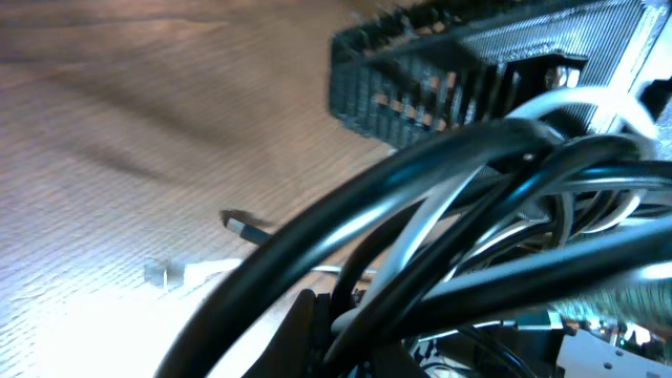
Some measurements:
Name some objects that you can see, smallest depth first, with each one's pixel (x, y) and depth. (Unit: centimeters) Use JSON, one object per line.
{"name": "white cable", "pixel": [442, 194], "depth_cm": 7.3}
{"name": "white cable", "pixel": [195, 274], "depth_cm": 25.4}
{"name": "black cable connector", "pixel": [257, 236], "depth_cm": 27.9}

